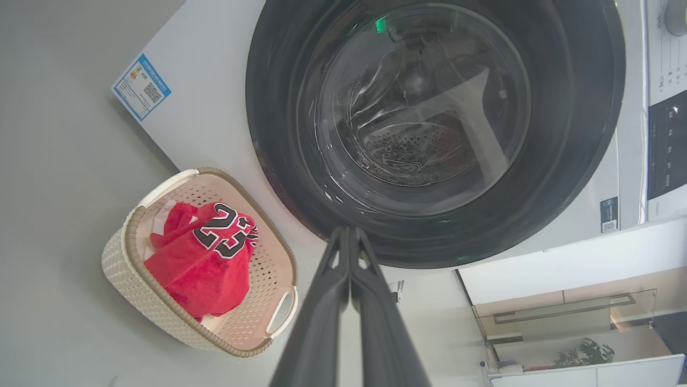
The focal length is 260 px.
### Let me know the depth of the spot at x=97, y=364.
12.7 inches

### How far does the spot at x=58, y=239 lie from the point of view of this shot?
13.1 inches

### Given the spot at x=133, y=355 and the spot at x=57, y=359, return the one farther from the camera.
the spot at x=133, y=355

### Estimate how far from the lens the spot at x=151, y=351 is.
15.1 inches

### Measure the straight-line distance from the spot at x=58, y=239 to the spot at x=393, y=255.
18.2 inches

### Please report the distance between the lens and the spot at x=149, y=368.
14.6 inches

